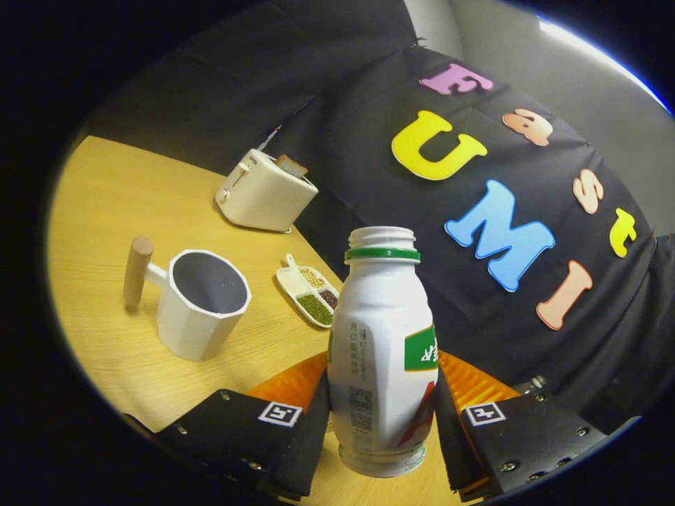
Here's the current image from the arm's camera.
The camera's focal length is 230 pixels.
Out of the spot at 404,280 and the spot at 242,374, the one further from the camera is the spot at 242,374.
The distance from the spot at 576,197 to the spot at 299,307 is 98.7cm.
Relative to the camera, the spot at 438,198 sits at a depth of 69.2cm.
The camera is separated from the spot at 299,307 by 40.8cm.
